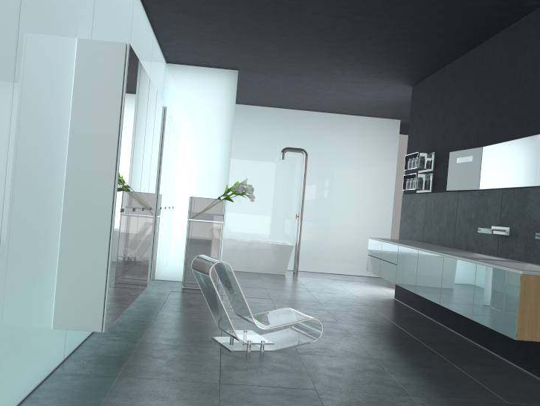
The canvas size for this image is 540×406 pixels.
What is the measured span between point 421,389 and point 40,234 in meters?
3.31

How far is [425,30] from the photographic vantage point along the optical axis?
823 centimetres

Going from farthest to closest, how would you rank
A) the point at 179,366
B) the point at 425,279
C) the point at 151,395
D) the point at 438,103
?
the point at 438,103 > the point at 425,279 > the point at 179,366 > the point at 151,395

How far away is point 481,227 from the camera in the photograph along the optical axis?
8.03 m

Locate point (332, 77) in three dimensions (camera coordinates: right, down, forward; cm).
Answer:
(108, -219, 1153)

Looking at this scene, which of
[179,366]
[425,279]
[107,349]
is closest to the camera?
[179,366]

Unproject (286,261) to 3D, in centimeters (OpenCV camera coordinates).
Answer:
(36, 127, 1429)

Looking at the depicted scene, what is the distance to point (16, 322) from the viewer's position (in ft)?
13.4

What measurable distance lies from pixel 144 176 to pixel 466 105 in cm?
469

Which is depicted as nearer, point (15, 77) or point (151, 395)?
point (15, 77)

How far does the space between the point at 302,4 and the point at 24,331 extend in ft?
16.4

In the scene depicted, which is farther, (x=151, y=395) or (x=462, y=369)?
(x=462, y=369)

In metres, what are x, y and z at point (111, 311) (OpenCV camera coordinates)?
(-1.26, 0.86, 5.24)

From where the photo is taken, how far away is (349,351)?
6865mm

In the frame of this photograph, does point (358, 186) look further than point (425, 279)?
Yes

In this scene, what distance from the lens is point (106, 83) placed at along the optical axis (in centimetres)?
503

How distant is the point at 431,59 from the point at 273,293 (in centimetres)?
451

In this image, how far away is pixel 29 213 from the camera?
4172mm

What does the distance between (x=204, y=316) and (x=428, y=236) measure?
12.6ft

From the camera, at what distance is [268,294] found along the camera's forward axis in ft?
35.5

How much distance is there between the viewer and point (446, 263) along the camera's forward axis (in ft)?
23.1

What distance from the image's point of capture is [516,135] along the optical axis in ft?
24.0

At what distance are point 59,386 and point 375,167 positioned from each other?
465 inches
